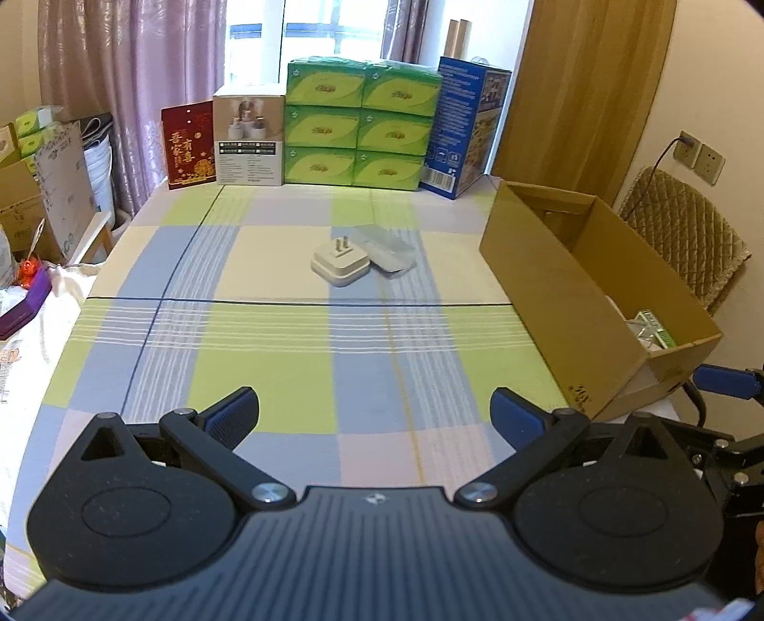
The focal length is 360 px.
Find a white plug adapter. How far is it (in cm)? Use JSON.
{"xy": [340, 262], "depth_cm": 45.2}
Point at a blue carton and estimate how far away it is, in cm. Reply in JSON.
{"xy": [471, 129], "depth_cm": 58.6}
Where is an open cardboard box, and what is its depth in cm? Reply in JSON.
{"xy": [554, 282], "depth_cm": 38.1}
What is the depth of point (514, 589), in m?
0.036
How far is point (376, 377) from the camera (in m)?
0.367
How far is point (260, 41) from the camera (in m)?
1.246
